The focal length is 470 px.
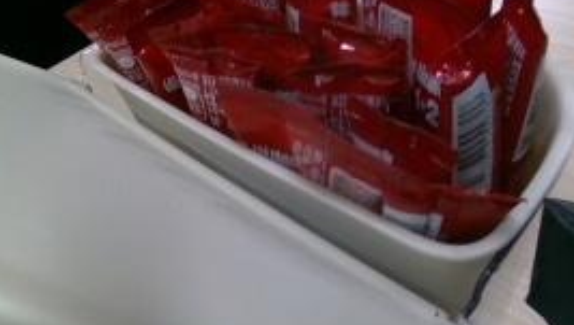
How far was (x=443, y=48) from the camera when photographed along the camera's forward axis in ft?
0.382

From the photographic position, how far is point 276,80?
11.8 cm

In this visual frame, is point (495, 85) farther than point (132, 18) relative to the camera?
No

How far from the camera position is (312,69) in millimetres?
113

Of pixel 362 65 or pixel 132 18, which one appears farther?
pixel 132 18

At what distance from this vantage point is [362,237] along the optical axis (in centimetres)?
9.5

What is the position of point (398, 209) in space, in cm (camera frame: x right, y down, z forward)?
(2.3, 1.0, 9.4)

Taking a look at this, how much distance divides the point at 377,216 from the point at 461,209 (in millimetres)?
17

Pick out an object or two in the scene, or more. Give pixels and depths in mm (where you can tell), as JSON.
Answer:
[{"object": "lid", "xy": [104, 261]}, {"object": "tray", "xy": [456, 261], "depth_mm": 87}]

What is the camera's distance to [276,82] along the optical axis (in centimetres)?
11.8

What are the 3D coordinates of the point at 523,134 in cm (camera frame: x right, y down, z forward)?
(6.1, -0.7, 11.8)

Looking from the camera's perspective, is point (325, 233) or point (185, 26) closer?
point (325, 233)

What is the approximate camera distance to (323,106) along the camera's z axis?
110 mm

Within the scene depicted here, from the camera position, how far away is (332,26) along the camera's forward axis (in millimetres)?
124

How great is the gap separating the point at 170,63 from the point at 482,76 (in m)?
0.090

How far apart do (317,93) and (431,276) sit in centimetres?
4.9

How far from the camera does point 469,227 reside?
9.1cm
